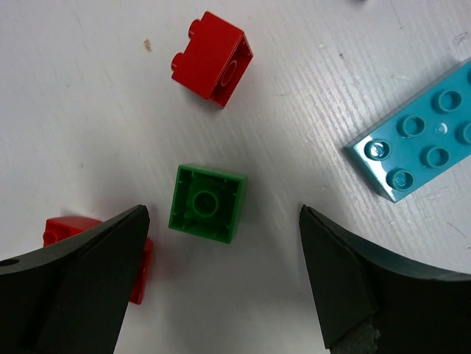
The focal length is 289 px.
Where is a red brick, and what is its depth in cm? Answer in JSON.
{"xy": [60, 229], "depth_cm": 15.7}
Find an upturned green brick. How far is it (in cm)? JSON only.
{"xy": [207, 201], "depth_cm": 14.4}
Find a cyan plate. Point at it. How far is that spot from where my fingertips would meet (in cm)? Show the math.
Where the fingertips would meet: at (223, 213), depth ≈ 14.9 cm
Cyan plate: at (420, 141), depth ≈ 12.0 cm
Ahead = object depth - fingertip depth = 12.0 - 14.9 = -2.9 cm
Right of the fingertips ≈ 8.4 cm
Down from the fingertips ≈ -3.3 cm
Distance = √(ahead² + right² + down²) = √((-2.9)² + 8.4² + (-3.3)²) = 9.5 cm
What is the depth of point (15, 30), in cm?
16.9
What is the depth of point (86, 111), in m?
0.17
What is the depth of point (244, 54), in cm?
14.0
